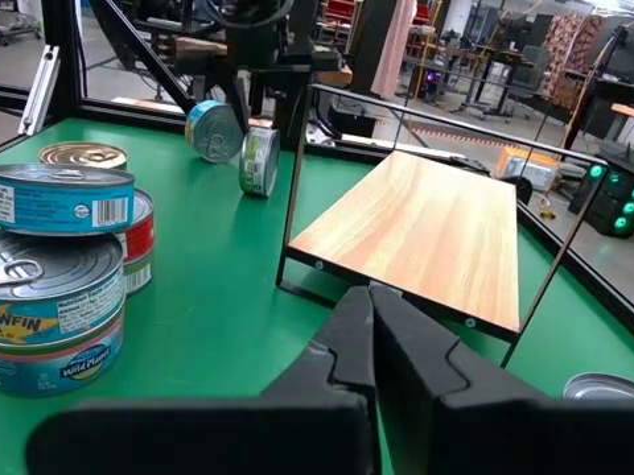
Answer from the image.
Where does the tin at <38, 284> sit laterally compared with the fingertips?
[A] left: 16 centimeters
[B] right: 16 centimeters
Answer: A
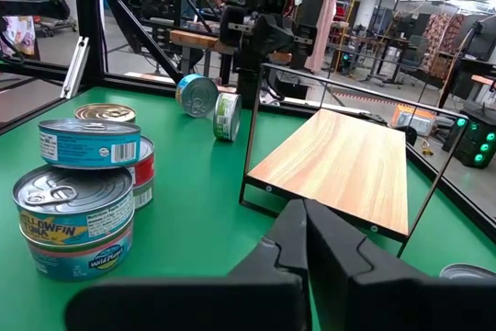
Where does the tin at <73, 202> sit laterally compared with the fingertips?
[A] right: 16 centimeters
[B] left: 16 centimeters
Answer: B
